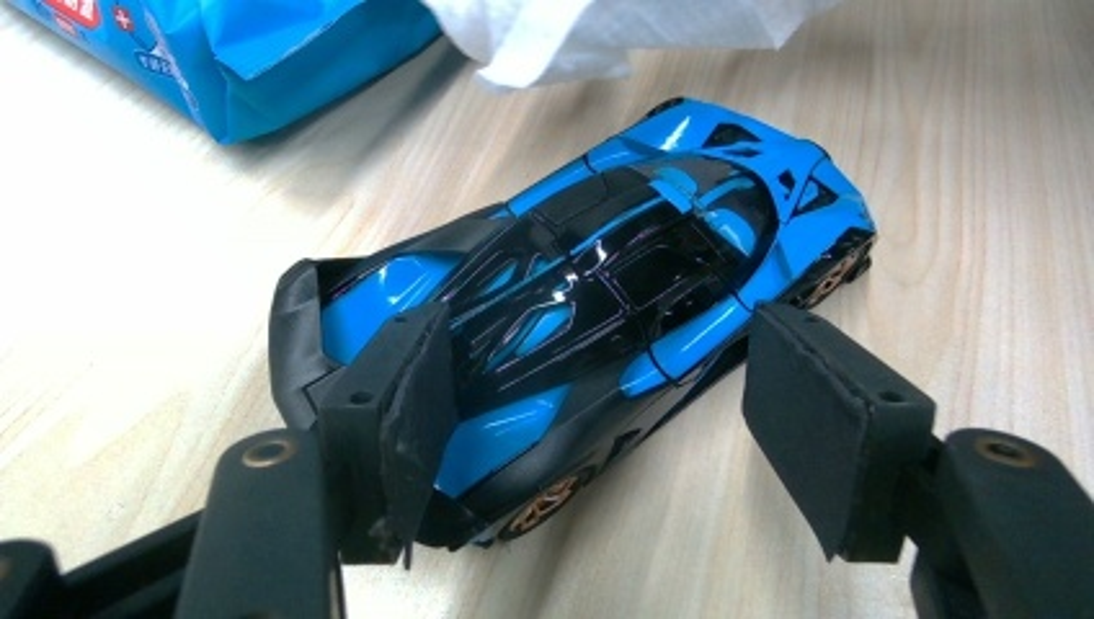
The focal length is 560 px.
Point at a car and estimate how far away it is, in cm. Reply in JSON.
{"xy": [602, 279], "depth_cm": 11.4}
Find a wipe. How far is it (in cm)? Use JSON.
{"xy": [545, 42], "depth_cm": 13.6}
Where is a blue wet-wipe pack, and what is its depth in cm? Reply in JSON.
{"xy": [251, 60], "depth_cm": 14.5}
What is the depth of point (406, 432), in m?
0.068
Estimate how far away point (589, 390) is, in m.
0.107
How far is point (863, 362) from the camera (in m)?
0.075
